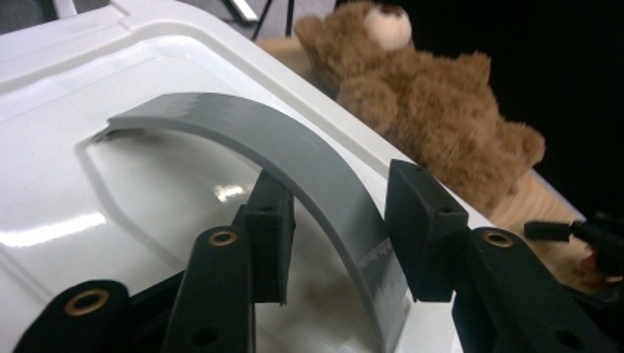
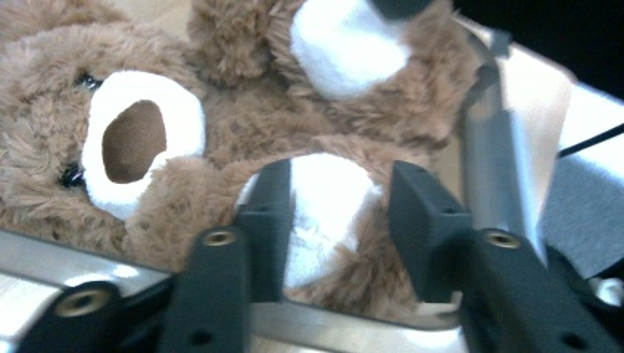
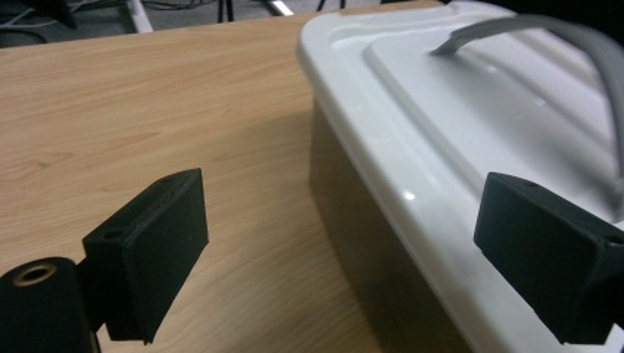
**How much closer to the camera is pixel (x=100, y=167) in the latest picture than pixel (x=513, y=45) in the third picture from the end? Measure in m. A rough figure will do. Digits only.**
0.45

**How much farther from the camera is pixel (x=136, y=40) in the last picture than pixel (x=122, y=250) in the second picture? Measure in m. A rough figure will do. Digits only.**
0.27

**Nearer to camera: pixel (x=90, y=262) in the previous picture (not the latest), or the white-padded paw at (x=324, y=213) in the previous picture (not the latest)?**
pixel (x=90, y=262) in the previous picture (not the latest)

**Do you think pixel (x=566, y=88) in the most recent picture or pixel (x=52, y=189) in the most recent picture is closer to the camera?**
pixel (x=566, y=88) in the most recent picture

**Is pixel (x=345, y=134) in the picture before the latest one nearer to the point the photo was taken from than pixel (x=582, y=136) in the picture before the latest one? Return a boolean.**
true

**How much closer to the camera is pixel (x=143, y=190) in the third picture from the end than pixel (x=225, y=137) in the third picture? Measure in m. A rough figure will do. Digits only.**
0.16

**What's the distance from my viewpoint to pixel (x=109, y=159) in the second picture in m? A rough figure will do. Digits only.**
0.12

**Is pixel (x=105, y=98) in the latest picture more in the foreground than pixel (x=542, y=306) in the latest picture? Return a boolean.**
false

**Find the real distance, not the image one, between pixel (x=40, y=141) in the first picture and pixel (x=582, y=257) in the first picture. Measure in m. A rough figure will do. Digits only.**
0.49

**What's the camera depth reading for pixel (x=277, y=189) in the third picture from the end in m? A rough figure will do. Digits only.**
0.09

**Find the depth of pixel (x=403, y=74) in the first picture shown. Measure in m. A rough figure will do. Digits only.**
0.31

